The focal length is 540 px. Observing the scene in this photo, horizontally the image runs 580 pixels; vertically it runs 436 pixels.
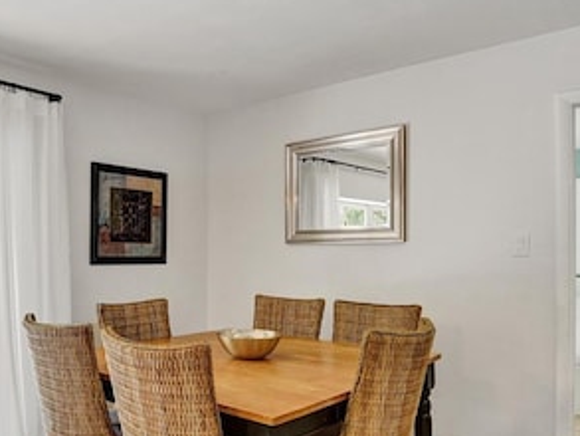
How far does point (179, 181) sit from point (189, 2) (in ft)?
6.61

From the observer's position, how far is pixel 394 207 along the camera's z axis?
3700 millimetres

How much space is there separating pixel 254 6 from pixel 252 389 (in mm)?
1823

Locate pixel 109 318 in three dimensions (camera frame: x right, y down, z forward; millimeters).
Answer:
(-1041, 573, 2923)

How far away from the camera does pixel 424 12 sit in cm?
292

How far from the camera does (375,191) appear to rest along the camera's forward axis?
150 inches

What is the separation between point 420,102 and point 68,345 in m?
2.68

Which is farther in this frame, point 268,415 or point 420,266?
point 420,266

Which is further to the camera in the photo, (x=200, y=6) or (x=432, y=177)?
(x=432, y=177)

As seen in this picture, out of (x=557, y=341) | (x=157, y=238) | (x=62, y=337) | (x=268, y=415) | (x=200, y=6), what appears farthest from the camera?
(x=157, y=238)

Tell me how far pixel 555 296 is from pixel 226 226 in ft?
7.90

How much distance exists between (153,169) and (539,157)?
2.62 metres

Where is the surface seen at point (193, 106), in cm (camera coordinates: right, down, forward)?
(-83, -91, 442)

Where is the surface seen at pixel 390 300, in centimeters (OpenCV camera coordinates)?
(63, 56, 371)

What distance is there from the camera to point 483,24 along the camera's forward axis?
312 centimetres

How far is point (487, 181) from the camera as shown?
3.43 metres

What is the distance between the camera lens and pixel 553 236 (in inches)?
126

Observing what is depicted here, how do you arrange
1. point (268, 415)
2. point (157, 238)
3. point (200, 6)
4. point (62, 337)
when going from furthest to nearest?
point (157, 238) → point (200, 6) → point (62, 337) → point (268, 415)

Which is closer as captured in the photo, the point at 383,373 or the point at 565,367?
the point at 383,373

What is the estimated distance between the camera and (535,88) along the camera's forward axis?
3.33 metres

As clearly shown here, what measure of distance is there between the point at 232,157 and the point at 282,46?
4.76 ft

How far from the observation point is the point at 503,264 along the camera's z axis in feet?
11.0

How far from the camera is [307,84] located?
401cm
